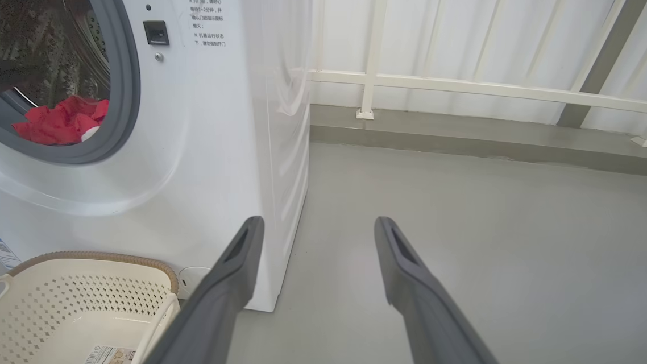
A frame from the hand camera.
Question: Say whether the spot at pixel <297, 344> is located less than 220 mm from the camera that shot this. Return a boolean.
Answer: false

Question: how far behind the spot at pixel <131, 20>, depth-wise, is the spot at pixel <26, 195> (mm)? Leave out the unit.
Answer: 126

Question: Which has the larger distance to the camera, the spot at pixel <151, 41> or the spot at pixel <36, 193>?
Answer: spot at pixel <36, 193>

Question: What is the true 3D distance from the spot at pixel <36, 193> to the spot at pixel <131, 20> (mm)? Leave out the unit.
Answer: 320

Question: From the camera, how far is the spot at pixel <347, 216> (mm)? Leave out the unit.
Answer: 683

